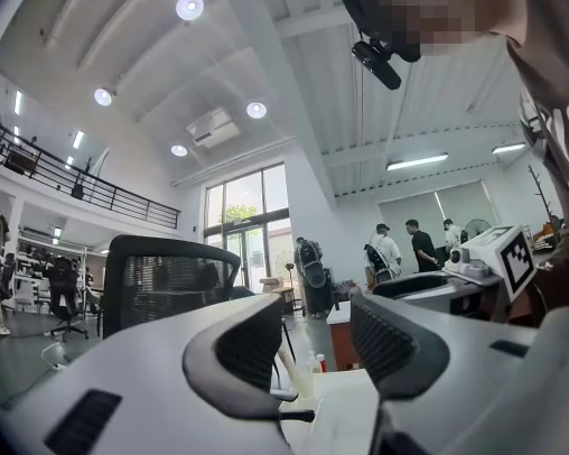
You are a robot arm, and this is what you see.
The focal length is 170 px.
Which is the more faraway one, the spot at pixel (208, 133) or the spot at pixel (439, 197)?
Probably the spot at pixel (208, 133).
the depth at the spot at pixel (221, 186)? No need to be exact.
The spot at pixel (221, 186) sits about 647cm away.
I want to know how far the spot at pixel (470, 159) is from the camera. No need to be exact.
Roughly 254cm.
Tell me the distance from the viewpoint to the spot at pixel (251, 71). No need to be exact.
Maybe 347cm.
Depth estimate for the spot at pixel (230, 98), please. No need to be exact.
Estimated at 428cm.
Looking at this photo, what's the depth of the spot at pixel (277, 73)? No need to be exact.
Somewhere near 108cm.
